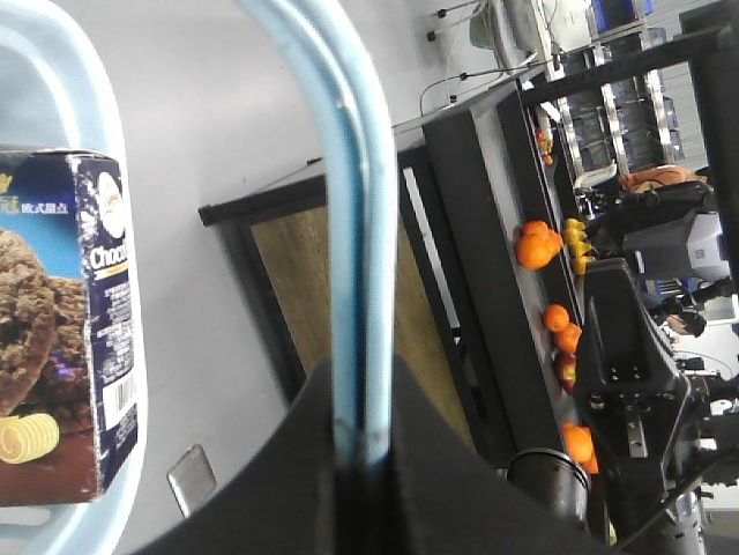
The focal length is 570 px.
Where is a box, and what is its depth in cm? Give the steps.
Position in the image: (67, 386)
Edge pixels: (68, 150), (68, 502)
Apparent size = 502 - 150 = 352 px
True size ~ 11.7 cm
Distance = focal length * true size / apparent size = 570 * 11.7 / 352 = 18.9 cm
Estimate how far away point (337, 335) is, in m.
0.086
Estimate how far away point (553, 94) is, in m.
1.676
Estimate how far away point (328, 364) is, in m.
0.099
